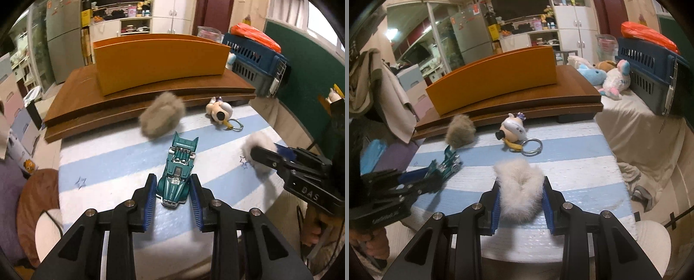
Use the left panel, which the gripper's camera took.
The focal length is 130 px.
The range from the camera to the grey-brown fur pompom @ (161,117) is 139mm.
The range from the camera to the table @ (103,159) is 138mm.
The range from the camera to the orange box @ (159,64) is 158mm.
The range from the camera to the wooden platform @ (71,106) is 137mm.
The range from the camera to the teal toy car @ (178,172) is 110mm.
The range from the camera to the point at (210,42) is 218mm.
